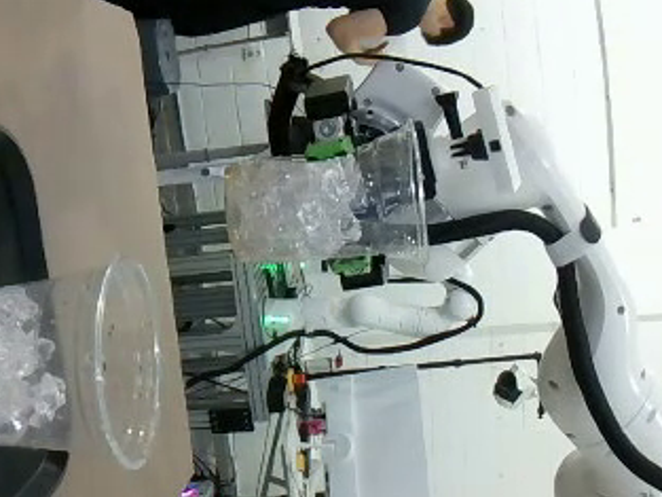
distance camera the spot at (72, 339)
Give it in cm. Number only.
27.8
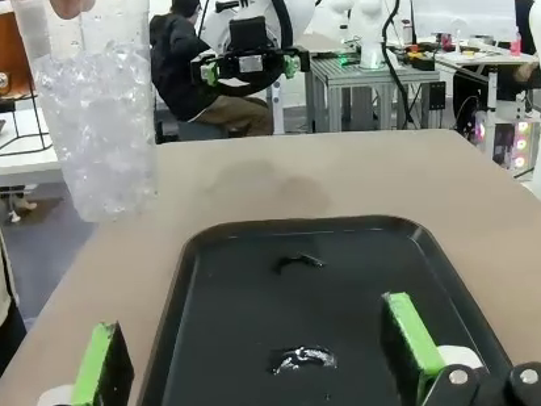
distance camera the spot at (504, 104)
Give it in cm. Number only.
248.8
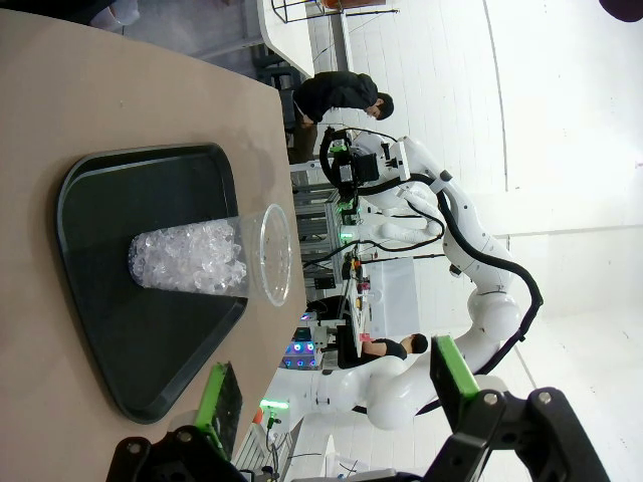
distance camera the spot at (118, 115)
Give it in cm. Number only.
31.1
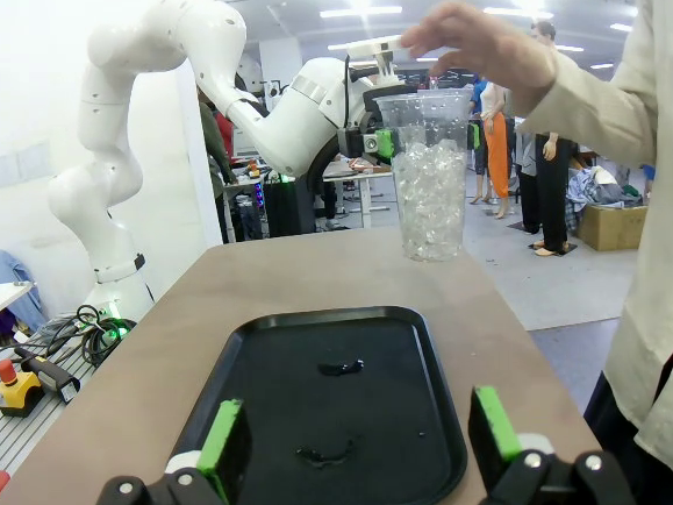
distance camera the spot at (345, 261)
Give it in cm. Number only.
82.2
